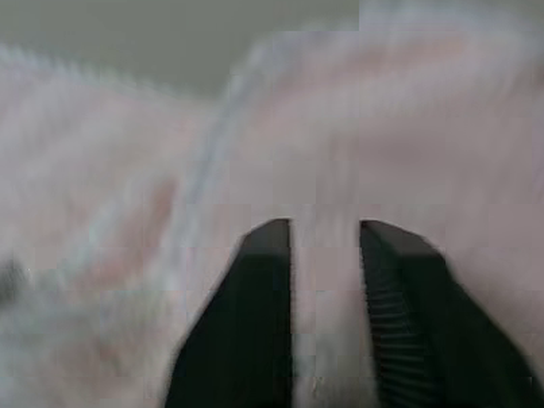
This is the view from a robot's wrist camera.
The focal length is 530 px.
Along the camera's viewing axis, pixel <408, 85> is 5.7 inches out.
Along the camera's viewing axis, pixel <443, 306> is 2.8 inches out.
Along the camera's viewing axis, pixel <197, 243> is 5.1 inches out.
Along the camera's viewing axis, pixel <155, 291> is 5.2 inches out.
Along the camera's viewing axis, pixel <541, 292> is 4.1 inches out.
